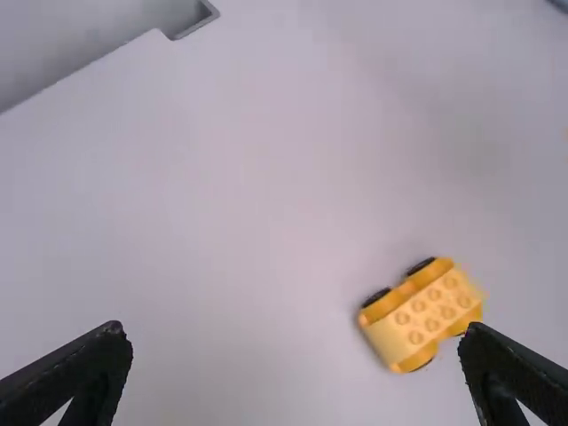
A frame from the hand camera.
Between the surface at (142, 172) and the surface at (193, 180), how far is it? Roughly is fine. Write numbers in words.
Five centimetres
i need the depth for the surface at (342, 337)
Roughly is fine. Write numbers in words.
Twenty-eight centimetres
Quick check: how far is the surface at (212, 160) from the surface at (282, 224)? Roughly is fine. Write numbers in words.
Nine centimetres
what's the gap in depth from the surface at (547, 385) to the surface at (487, 154)
Roughly is fine. Write numbers in words.
Twenty-eight centimetres
Estimate the distance from the camera to the surface at (212, 160). Roughly is fine. Write numbers in words.
Thirty-three centimetres
is the surface at (282, 224) further away than 20 centimetres from cam
Yes
